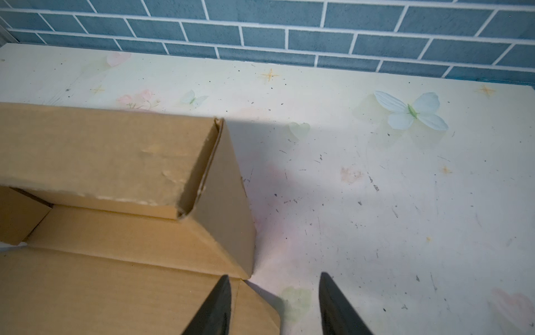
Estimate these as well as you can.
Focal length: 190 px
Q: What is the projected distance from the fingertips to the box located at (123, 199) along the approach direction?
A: 1.0 cm
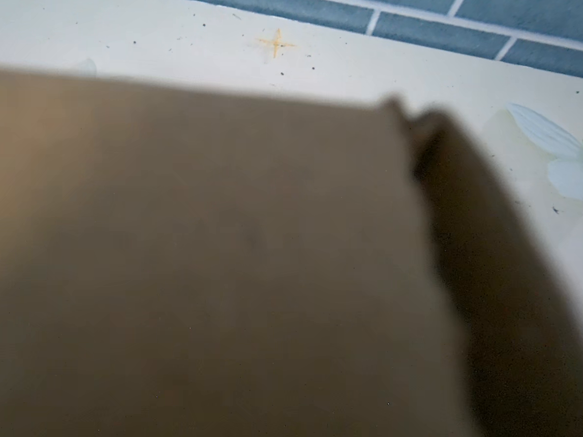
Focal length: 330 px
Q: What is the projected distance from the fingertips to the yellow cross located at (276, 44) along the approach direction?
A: 25.1 cm
